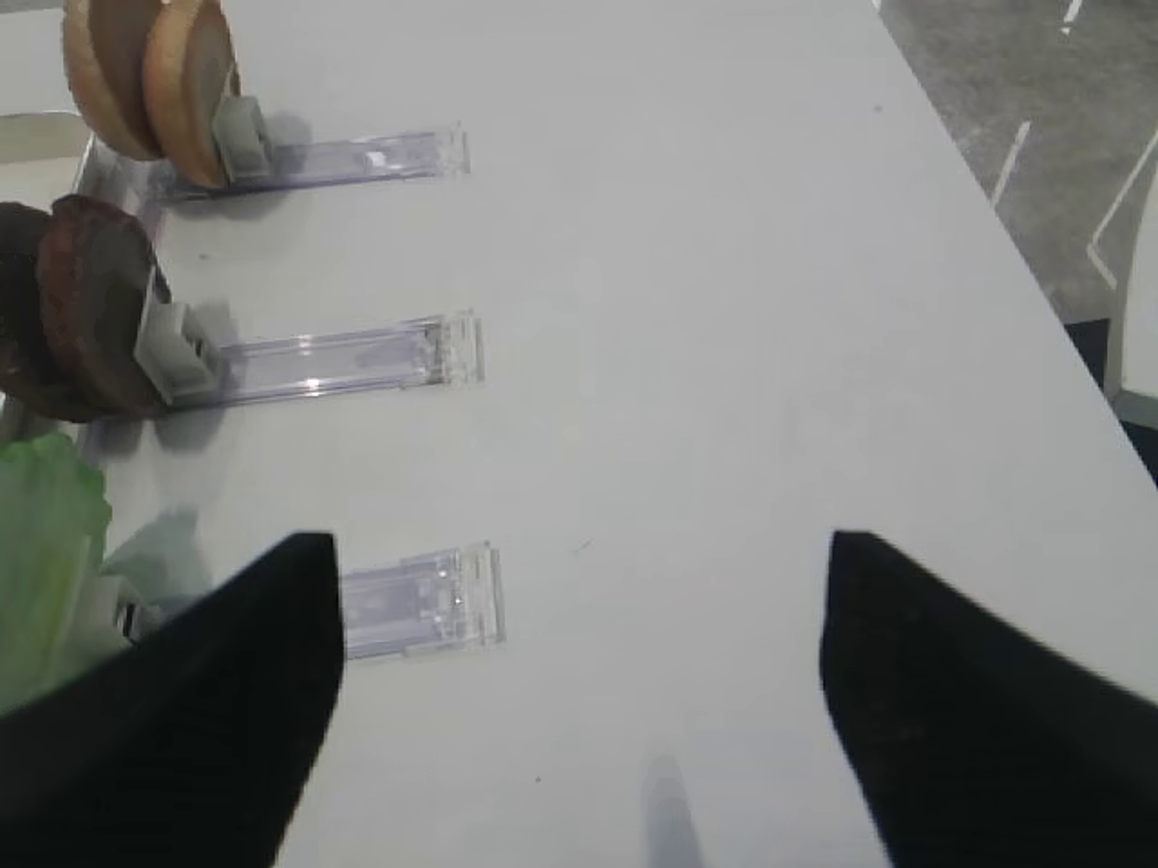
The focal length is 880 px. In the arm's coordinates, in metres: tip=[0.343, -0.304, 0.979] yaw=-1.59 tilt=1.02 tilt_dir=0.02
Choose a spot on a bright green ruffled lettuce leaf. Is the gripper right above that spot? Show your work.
Bright green ruffled lettuce leaf: pixel (55, 510)
Where the gripper would land: (613, 867)
Gap right in the picture ~ -0.179 m
Gap up in the picture ~ 0.093 m
Picture right, in the arm's axes = (cos(yaw), sin(yaw)) = (cos(-1.59), sin(-1.59)) = (-0.019, -1.000)
Picture up, in the arm's axes = (-sin(yaw), cos(yaw)) = (1.000, -0.019)
Move = gap right * picture right + gap up * picture up = -0.179 * (-0.019, -1.000) + 0.093 * (1.000, -0.019) = (0.096, 0.177) m
Target = tip + move = (0.343, -0.304) + (0.096, 0.177) = (0.439, -0.127) m
Length of the move = sqrt(0.096**2 + 0.177**2) = 0.201 m
Lined up (within 0.02 m)? 0.201 >= 0.02, so no
